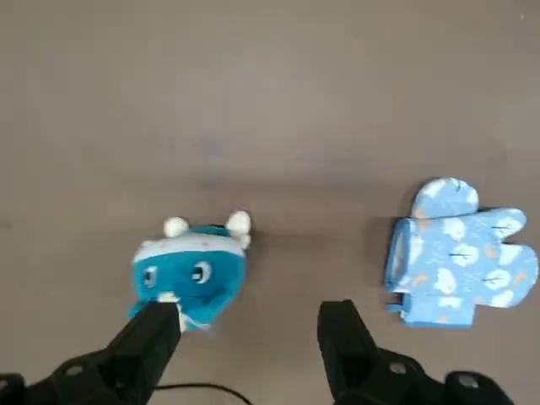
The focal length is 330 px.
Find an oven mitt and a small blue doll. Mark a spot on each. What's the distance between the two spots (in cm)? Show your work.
Oven mitt: pixel (450, 265), depth ≈ 52.5 cm
Small blue doll: pixel (194, 269), depth ≈ 36.6 cm
Difference across the image ≈ 37.7 cm
Depth difference = 52.5 − 36.6 = 15.9 cm
Straight-line distance = √(difference across the image² + depth difference²) = √(37.7² + 15.9²) = 40.9 cm
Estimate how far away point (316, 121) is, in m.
0.509
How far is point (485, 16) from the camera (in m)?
0.487
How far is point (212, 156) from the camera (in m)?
0.513
